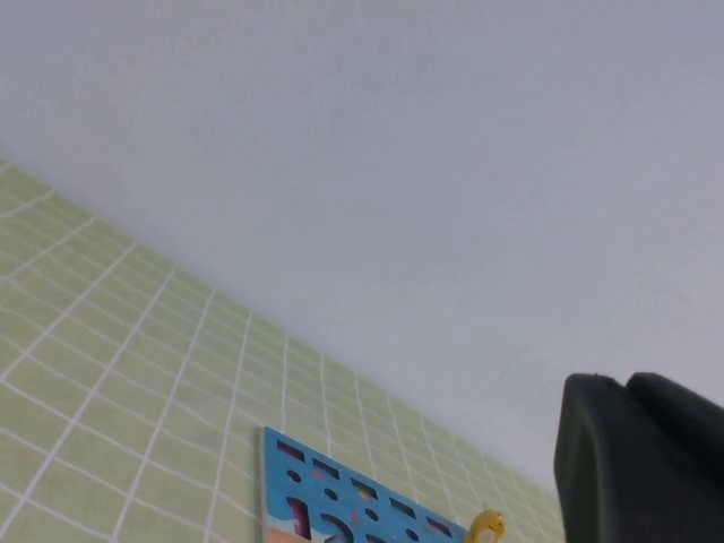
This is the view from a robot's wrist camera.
Q1. Please report the distance between the lens and the point at (276, 284). Round it.
A1. 78 cm

Q2. distance from camera to the point at (698, 253)? Round it.
A2. 81 cm

Q3. How far back from the lens is the point at (695, 232)? Round it.
A3. 80 cm

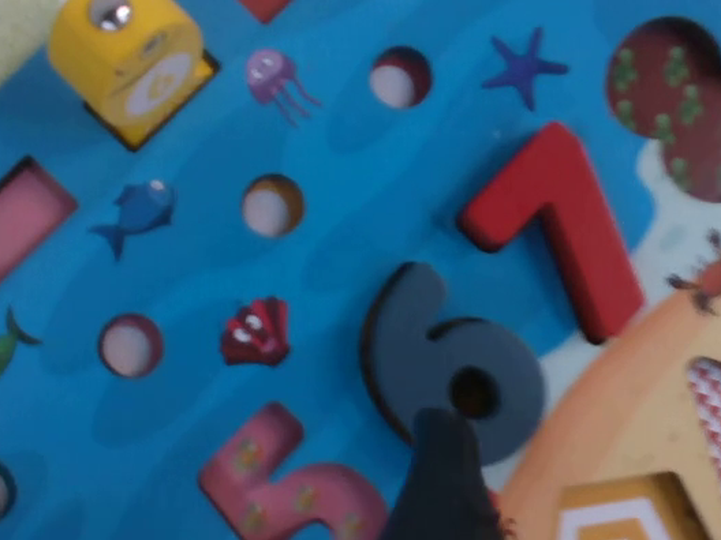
Q4. Please report the distance between the lens and the point at (430, 222). Round it.
A4. 18 cm

Q5. distance from camera to the point at (215, 307)? Round it.
A5. 18 cm

Q6. How far back from the lens is the point at (695, 273)? Round it.
A6. 18 cm

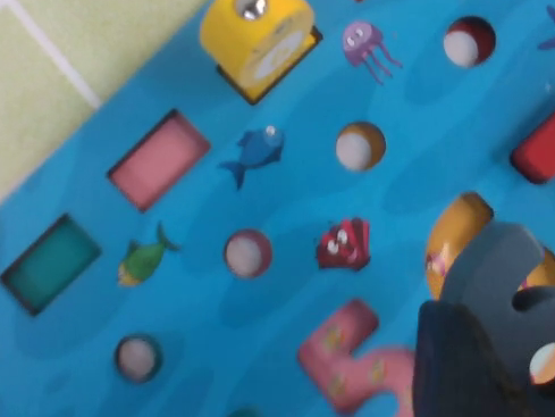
Q7. Please report the distance between the lens and the point at (237, 349). Round it.
A7. 19 cm

Q8. distance from camera to the point at (368, 31)? Round it.
A8. 19 cm

Q9. How far back from the lens is the point at (45, 23)? Round it.
A9. 20 cm

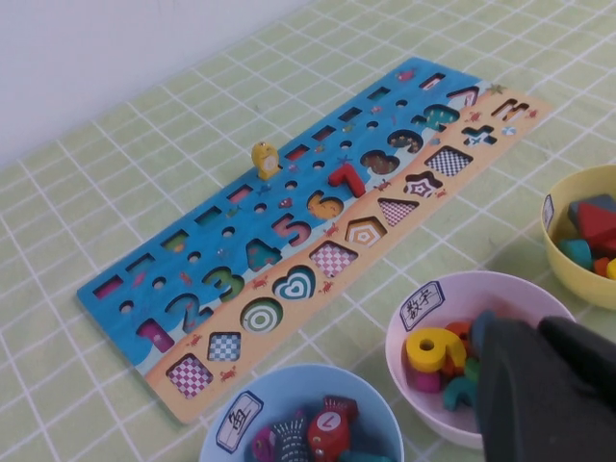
Q10. Please report the distance between the lens and the point at (15, 445). Round it.
A10. 43 cm

Q11. distance from camera to the point at (304, 255)? Round it.
A11. 50 cm

Q12. How far back from the lens is the point at (427, 52)? Round it.
A12. 69 cm

